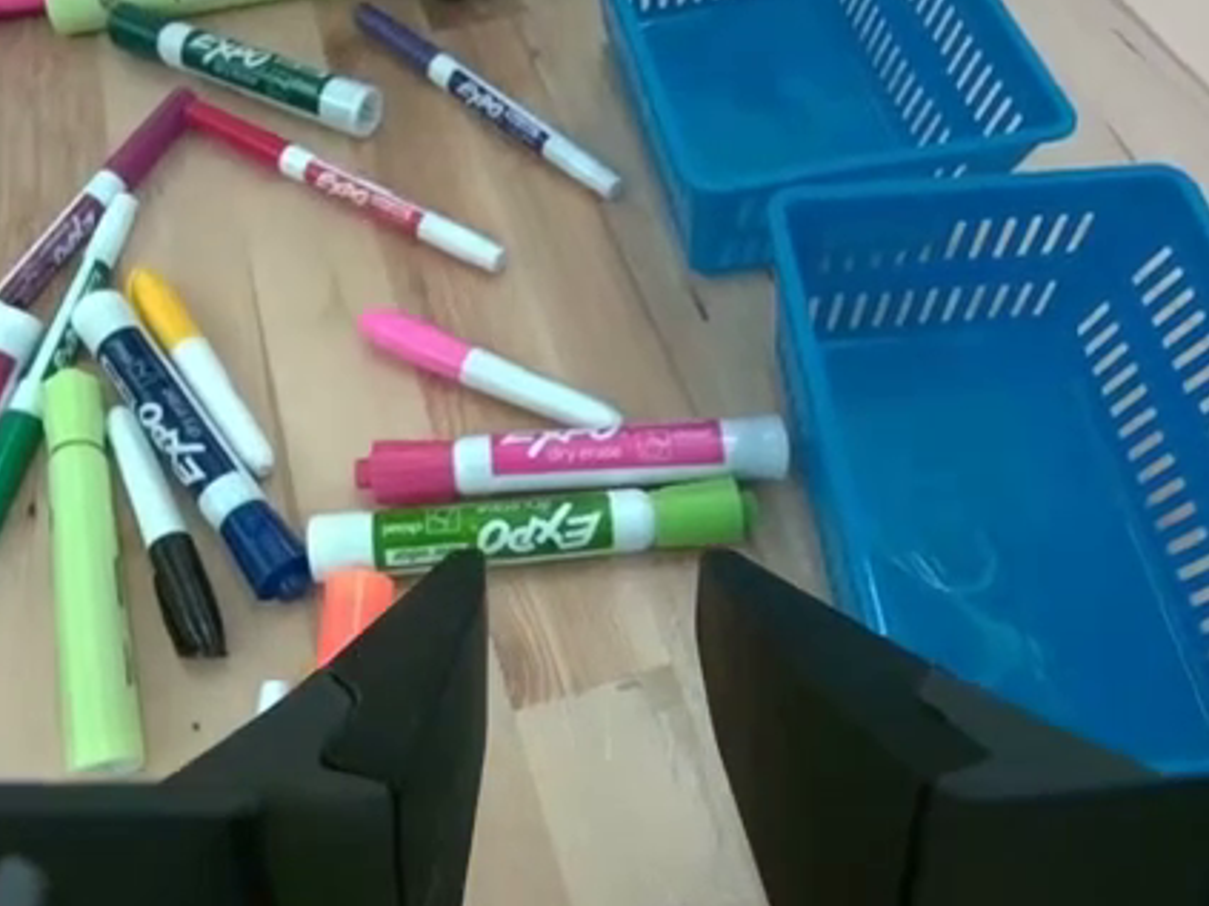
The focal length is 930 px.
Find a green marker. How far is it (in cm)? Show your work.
Position in the image: (530, 524)
Edge pixels: (310, 548), (749, 511)
Size in pixels = sqrt((749 - 310)^2 + (548 - 511)^2) = 441 px
Actual size ≈ 11.8 cm
Depth = focal length * actual size / size in pixels = 930 * 11.8 / 441 = 24.9 cm
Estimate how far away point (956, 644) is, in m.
0.243
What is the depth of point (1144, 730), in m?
0.229
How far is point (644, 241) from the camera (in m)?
0.313
